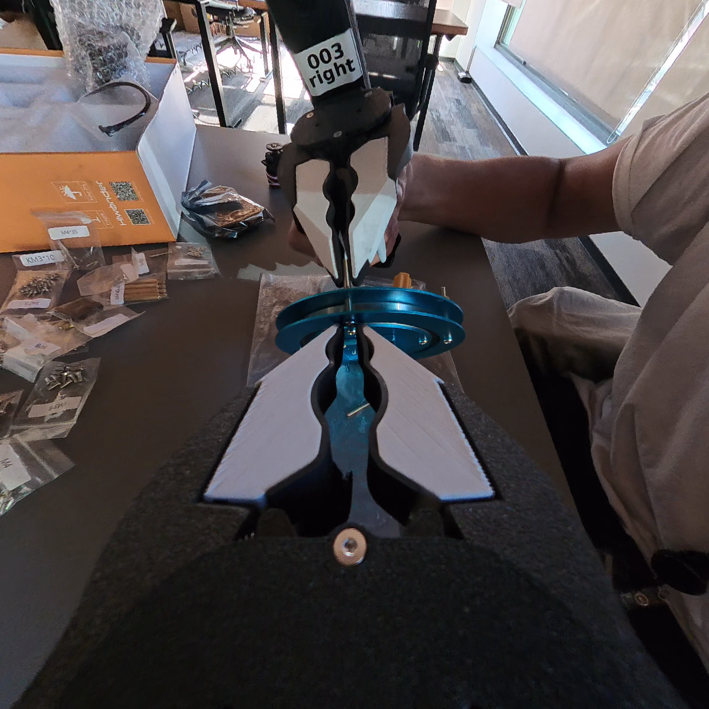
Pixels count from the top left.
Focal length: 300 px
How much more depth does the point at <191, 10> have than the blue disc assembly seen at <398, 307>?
I'd say 347.8 centimetres.
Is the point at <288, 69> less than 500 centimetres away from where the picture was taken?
yes
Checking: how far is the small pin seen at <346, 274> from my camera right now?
It's roughly 15.8 centimetres from the lens.
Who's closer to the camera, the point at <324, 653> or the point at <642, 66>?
It's the point at <324, 653>.
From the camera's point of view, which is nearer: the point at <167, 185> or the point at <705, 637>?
The nearer one is the point at <705, 637>.
